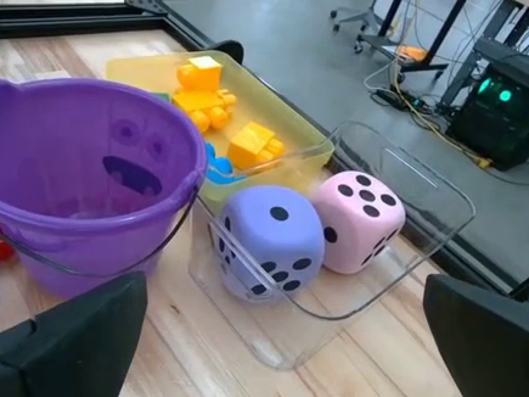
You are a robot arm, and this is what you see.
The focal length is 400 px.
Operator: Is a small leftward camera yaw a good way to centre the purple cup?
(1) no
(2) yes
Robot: 2
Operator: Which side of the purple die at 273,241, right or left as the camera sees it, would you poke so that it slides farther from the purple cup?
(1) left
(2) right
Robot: 1
